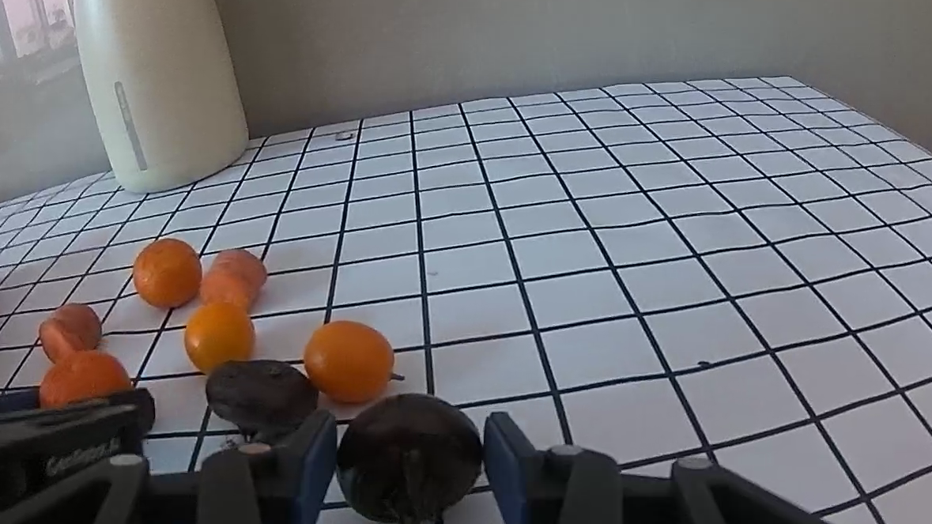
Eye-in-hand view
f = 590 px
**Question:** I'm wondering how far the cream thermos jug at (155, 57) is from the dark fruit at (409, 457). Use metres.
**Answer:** 0.409 metres

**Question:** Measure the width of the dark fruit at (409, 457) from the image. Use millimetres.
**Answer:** 35 millimetres

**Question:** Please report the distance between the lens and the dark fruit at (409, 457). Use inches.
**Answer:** 5.0 inches

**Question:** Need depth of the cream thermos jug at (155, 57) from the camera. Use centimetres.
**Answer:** 40.9 centimetres

